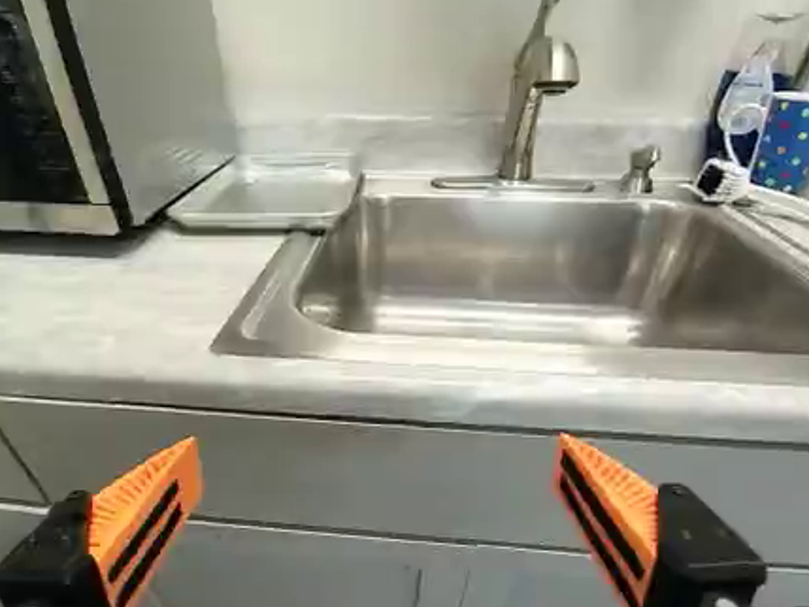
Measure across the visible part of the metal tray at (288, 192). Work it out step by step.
Real size ≈ 24.4 cm
Edge pixels: (191, 192), (355, 192)
Apparent size = 355 - 191 = 164 px
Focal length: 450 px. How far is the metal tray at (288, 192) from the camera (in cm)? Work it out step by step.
Distance = focal length · real size / apparent size = 450 · 24.4 / 164 = 67.0 cm
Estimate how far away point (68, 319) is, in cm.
42.1
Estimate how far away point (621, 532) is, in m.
0.131
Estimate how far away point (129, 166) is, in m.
0.516
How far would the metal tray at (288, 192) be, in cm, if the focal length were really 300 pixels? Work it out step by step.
Distance = focal length · real size / apparent size = 300 · 24.4 / 164 = 44.6 cm
